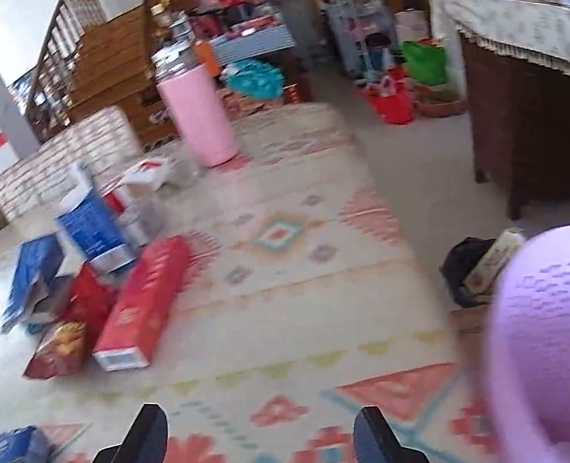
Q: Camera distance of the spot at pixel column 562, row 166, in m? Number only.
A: 1.295
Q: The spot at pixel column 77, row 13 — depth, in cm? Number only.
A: 405.1
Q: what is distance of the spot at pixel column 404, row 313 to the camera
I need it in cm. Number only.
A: 23.4
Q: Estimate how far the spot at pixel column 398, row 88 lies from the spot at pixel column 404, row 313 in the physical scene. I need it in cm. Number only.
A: 262.1
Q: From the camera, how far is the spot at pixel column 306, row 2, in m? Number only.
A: 4.385
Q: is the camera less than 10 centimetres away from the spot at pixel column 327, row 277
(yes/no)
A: no
